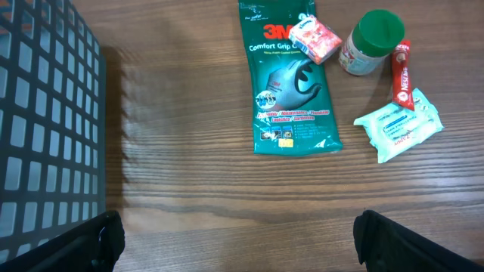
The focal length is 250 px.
### Is the red packet at (402, 85) leftward or rightward of the gripper? Use a full sentence.
Aligning the TCP with the red packet at (402, 85) requires a shift to the right.

### Is the grey basket at (53, 63) leftward or rightward of the gripper? Use a full sentence.
Aligning the TCP with the grey basket at (53, 63) requires a shift to the left.

### Is the jar at (376, 34) leftward or rightward of the gripper? Use a full sentence.
Aligning the TCP with the jar at (376, 34) requires a shift to the right.

### In gripper-forward terms, how far away is the jar at (376, 34) from the tips (centimetres)? Use a full sentence.
The remaining forward travel before the fingers are even with the jar at (376, 34) is 30.5 cm.

### Robot, how far forward along the tool axis is the grey basket at (53, 63) from your fingertips (centimetres)? Use a full sentence.
The axial distance from the jaws to the grey basket at (53, 63) is 20.1 cm.

